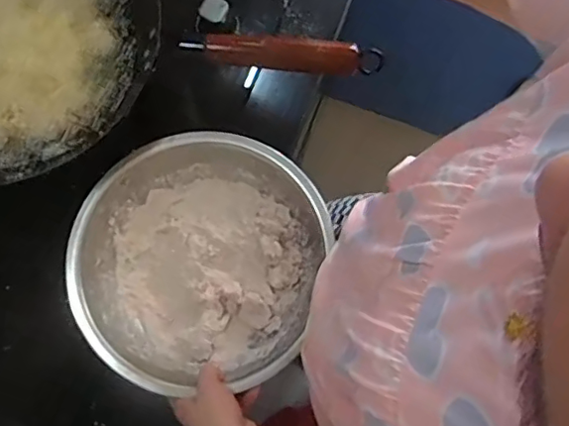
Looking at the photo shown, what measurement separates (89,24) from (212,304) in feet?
1.119

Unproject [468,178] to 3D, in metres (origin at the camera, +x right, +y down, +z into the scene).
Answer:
(0.122, -0.023, 0.377)

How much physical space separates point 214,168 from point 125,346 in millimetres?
227

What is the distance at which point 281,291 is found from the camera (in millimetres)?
664

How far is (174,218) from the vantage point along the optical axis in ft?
2.220

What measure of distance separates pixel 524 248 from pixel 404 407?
123mm

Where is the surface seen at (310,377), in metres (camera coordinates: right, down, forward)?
(0.027, 0.167, 0.575)

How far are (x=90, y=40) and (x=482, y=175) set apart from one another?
459 mm

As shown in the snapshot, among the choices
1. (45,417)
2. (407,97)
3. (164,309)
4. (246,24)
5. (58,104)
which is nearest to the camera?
(58,104)

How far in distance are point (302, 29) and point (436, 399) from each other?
583 millimetres

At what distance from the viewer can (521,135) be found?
0.361m

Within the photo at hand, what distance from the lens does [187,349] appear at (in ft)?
2.096

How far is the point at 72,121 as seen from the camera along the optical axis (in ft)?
1.981

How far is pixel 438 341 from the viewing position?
34.6 centimetres

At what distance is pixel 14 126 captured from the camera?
598 millimetres

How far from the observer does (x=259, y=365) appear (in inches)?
23.82

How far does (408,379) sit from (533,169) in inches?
5.82

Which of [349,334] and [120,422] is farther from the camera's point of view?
[120,422]

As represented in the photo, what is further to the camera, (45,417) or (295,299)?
(45,417)

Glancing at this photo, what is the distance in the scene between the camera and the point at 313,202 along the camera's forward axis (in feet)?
2.089

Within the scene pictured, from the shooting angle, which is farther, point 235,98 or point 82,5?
point 235,98

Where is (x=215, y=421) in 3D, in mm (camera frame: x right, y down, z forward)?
(-65, 198, 539)

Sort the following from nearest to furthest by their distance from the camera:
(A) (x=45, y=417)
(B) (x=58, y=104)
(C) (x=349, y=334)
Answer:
(C) (x=349, y=334)
(B) (x=58, y=104)
(A) (x=45, y=417)
